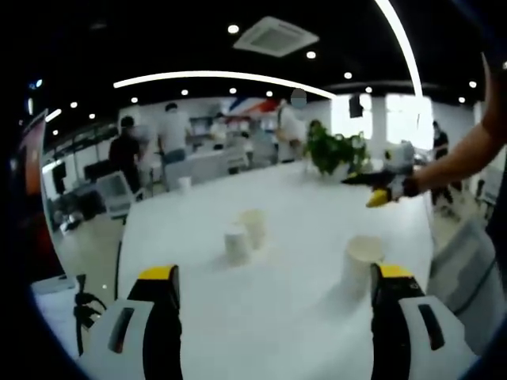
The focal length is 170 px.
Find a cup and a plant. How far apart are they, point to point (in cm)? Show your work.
Cup: at (250, 218), depth: about 42.7 cm
Plant: at (329, 150), depth: about 79.2 cm
Offset across the image: about 44.7 cm
Depth offset = 79.2 - 42.7 = 36.5 cm
Distance = sqrt(offset across the image^2 + depth offset^2) = sqrt(44.7^2 + 36.5^2) = 57.7 cm
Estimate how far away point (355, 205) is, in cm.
62.9
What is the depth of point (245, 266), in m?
0.367
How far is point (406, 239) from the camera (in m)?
0.374
